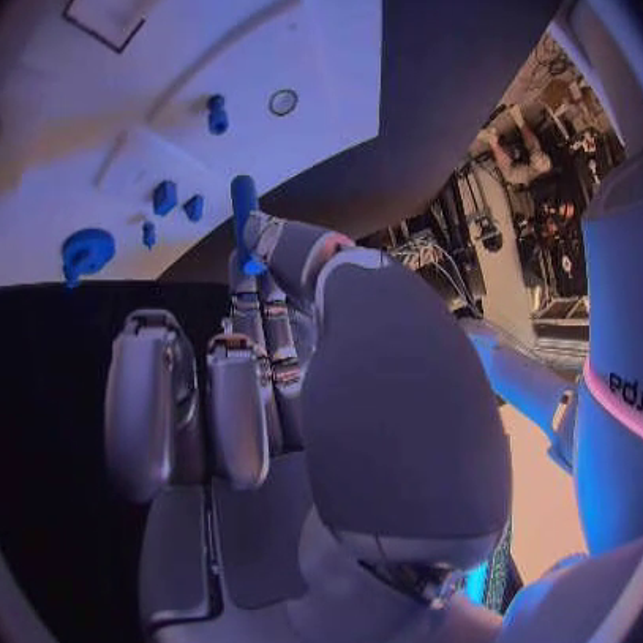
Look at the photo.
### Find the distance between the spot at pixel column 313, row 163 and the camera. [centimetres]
22.4 cm.

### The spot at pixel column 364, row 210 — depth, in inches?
17.3 in.

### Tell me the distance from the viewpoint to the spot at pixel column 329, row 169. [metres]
0.250 m.

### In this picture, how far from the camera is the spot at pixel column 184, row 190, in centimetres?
16.4 cm.

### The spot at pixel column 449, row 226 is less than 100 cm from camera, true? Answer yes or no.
Yes.

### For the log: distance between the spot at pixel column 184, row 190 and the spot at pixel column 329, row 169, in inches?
6.9 in.

